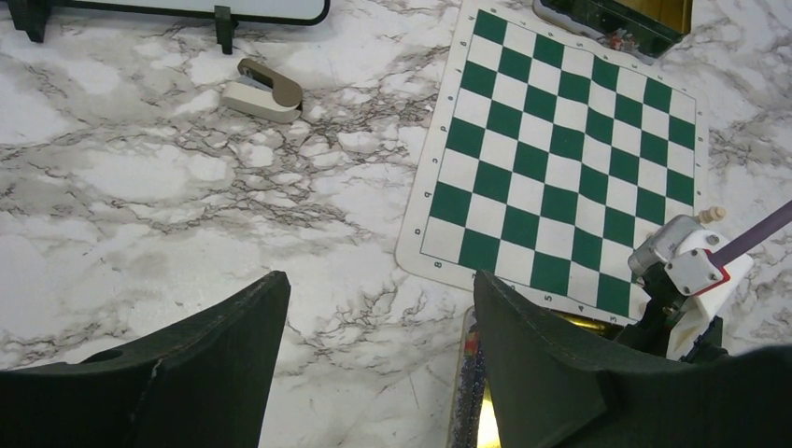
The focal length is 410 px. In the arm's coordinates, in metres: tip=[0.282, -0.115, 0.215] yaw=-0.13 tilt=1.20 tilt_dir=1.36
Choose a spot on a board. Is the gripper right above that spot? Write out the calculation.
Board: pixel (562, 165)
Spot straight below the gripper: (337, 325)
Offset right in the picture ≈ 0.228 m
Offset up in the picture ≈ 0.168 m
Picture right, in the arm's axes = (cos(yaw), sin(yaw)) = (cos(-0.13), sin(-0.13)) = (0.992, -0.130)
Picture up, in the arm's axes = (-sin(yaw), cos(yaw)) = (0.130, 0.992)
Move = offset right × picture right + offset up × picture up = 0.228 × (0.992, -0.130) + 0.168 × (0.130, 0.992) = (0.248, 0.137) m
New position = tip + move = (0.282, -0.115) + (0.248, 0.137) = (0.530, 0.022) m
Length of the move = √(0.248² + 0.137²) = 0.283 m
Lined up (within 0.02 m)? 0.283 ≥ 0.02, so no
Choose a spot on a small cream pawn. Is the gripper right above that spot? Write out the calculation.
Small cream pawn: pixel (711, 215)
Spot straight below the gripper: (337, 325)
Offset right in the picture ≈ 0.362 m
Offset up in the picture ≈ 0.109 m
Picture right, in the arm's axes = (cos(yaw), sin(yaw)) = (cos(-0.13), sin(-0.13)) = (0.992, -0.130)
Picture up, in the arm's axes = (-sin(yaw), cos(yaw)) = (0.130, 0.992)
Move = offset right × picture right + offset up × picture up = 0.362 × (0.992, -0.130) + 0.109 × (0.130, 0.992) = (0.373, 0.061) m
New position = tip + move = (0.282, -0.115) + (0.373, 0.061) = (0.655, -0.054) m
Length of the move = √(0.373² + 0.061²) = 0.378 m
Lined up (within 0.02 m)? 0.378 ≥ 0.02, so no
